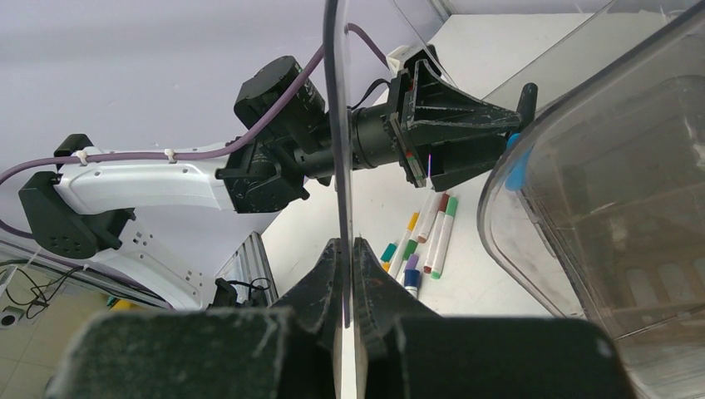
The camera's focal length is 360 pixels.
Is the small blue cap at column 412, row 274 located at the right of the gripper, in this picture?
yes
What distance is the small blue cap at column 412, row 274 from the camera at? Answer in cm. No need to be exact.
Maybe 49 centimeters.
